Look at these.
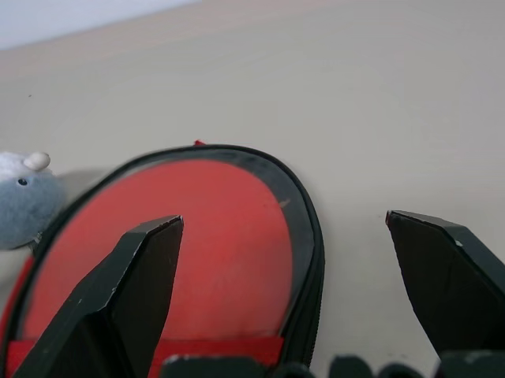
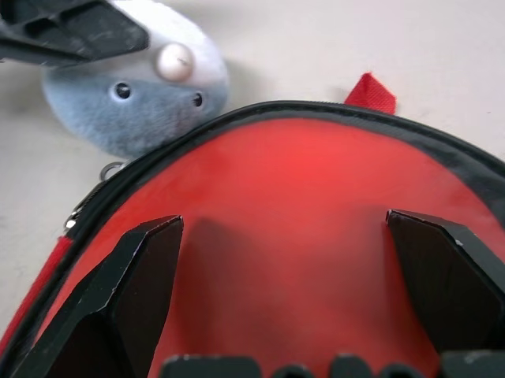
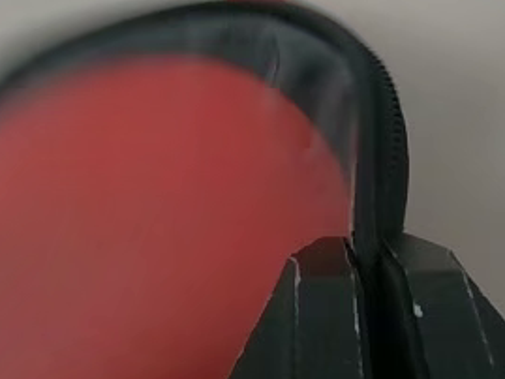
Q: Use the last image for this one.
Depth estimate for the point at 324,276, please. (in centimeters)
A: 8.0 centimeters
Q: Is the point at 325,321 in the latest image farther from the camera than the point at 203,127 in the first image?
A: no
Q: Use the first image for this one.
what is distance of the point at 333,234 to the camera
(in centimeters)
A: 18.2 centimeters
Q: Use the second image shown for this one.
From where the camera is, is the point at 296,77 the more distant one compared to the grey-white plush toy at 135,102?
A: yes
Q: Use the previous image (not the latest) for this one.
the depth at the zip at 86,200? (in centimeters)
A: 12.6 centimeters
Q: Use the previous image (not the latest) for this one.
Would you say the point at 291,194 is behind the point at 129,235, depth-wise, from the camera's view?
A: yes
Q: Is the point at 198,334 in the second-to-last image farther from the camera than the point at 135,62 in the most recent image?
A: no
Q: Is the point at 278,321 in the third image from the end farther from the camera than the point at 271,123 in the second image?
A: yes
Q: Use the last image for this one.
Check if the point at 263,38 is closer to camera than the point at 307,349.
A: no
